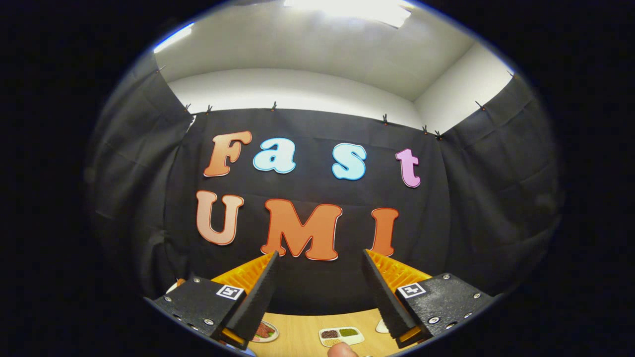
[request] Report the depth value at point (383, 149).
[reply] Point (383, 149) appears at a camera distance of 89 cm.
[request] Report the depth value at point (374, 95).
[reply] Point (374, 95) appears at a camera distance of 153 cm.
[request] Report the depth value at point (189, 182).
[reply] Point (189, 182) appears at a camera distance of 68 cm.
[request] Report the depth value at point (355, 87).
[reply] Point (355, 87) appears at a camera distance of 152 cm.
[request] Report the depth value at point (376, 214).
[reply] Point (376, 214) appears at a camera distance of 78 cm.
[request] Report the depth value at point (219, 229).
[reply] Point (219, 229) appears at a camera distance of 65 cm.
